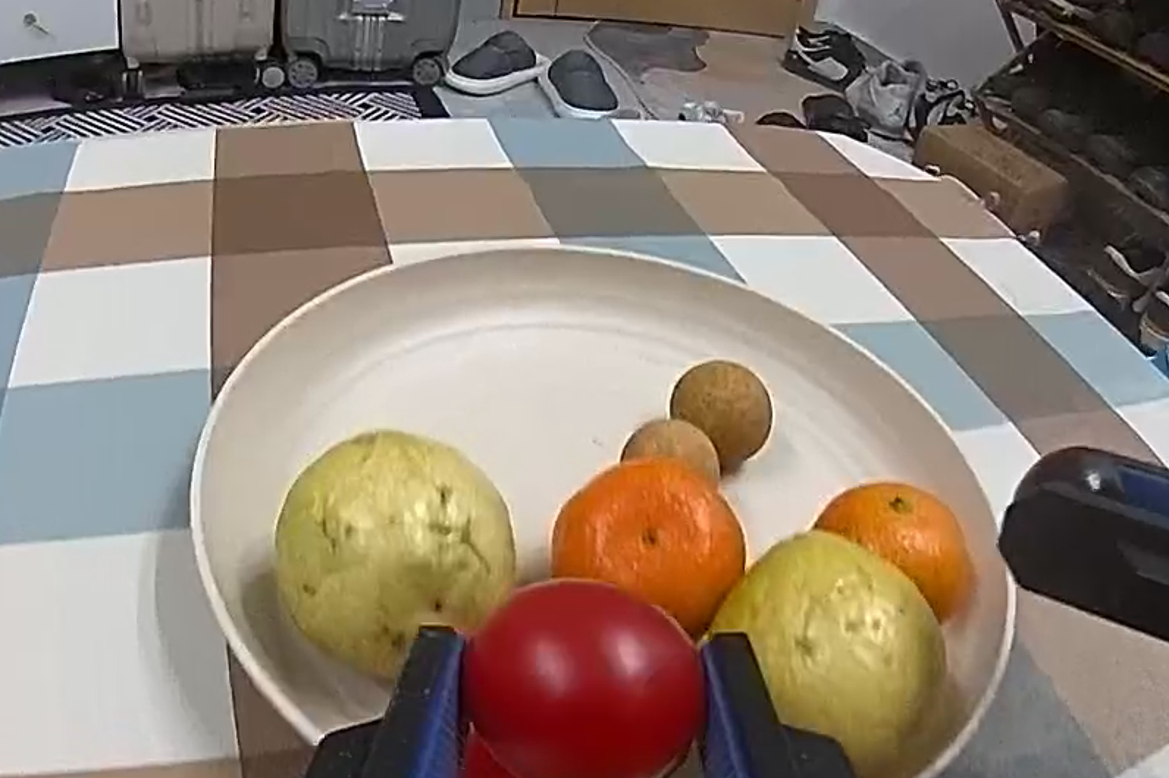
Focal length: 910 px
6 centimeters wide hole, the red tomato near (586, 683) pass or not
yes
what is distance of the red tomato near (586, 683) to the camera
Roughly 10.5 centimeters from the viewpoint.
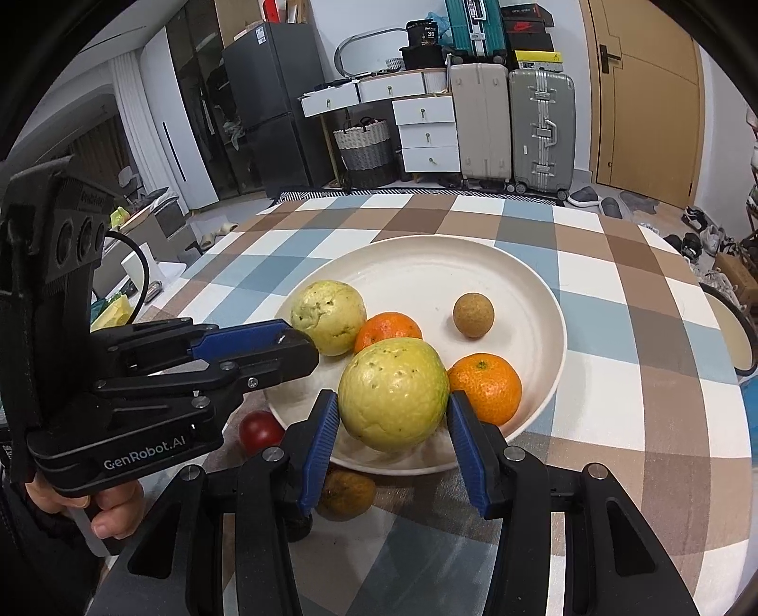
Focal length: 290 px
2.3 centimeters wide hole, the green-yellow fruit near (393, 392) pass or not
no
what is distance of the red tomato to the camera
Roughly 14.0 centimeters from the viewpoint.
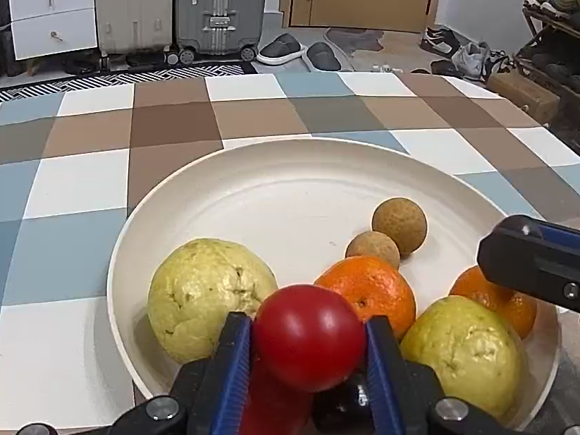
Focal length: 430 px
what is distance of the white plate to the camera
Roughly 24.0 centimeters from the viewpoint.
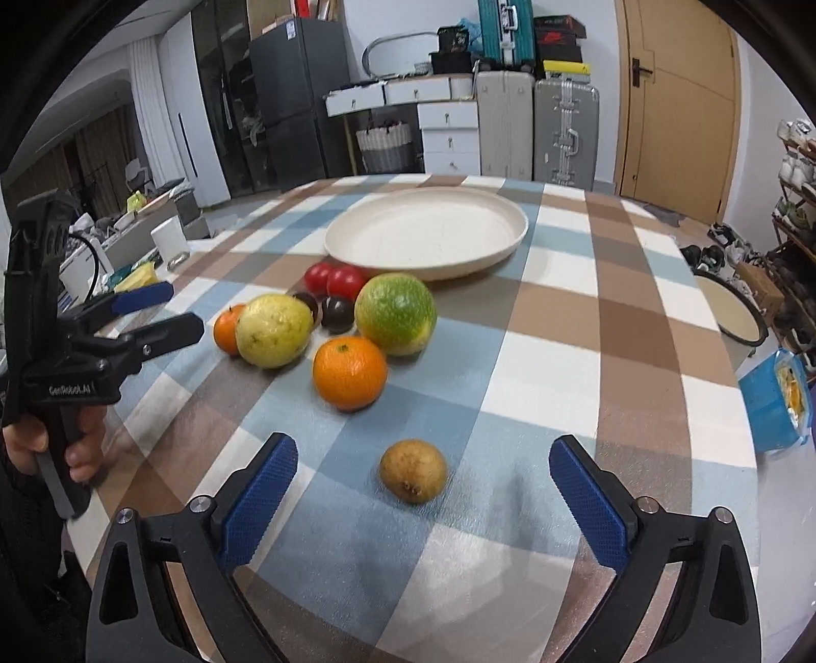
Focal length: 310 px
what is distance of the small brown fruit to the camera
Roughly 11.9 centimeters from the viewpoint.
